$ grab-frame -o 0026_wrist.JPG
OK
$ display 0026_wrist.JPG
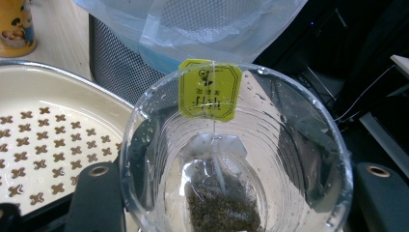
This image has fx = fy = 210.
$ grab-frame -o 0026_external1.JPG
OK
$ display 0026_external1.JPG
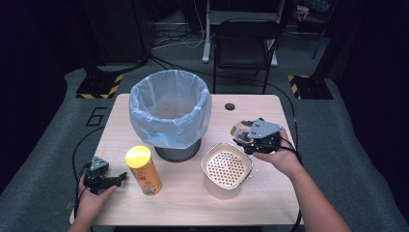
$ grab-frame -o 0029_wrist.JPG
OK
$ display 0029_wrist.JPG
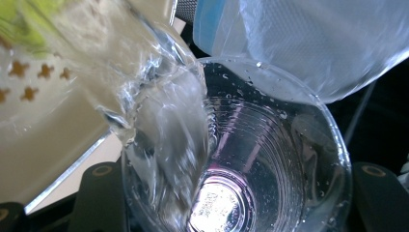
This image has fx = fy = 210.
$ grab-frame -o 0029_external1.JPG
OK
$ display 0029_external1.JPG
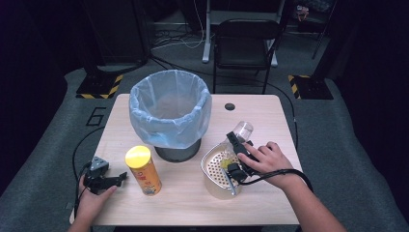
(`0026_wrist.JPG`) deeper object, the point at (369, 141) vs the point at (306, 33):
The point at (306, 33)
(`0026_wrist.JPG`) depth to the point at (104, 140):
0.6 feet
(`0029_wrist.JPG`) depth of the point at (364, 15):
0.4 feet
